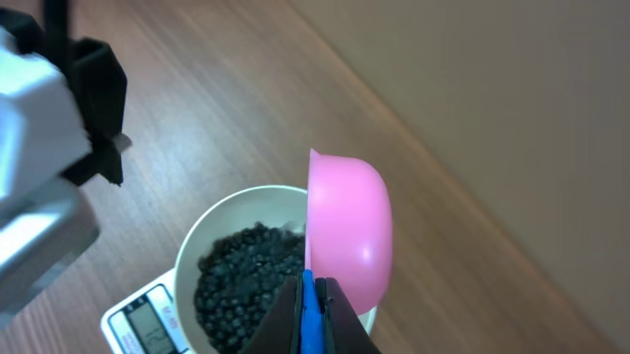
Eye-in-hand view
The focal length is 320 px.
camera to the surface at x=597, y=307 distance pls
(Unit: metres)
0.421

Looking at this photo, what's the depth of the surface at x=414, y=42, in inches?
17.8

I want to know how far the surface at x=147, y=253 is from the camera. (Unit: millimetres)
341

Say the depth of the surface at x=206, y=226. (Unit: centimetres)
28.1

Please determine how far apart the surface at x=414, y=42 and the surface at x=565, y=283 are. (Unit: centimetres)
39.8

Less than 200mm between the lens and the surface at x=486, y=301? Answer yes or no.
no

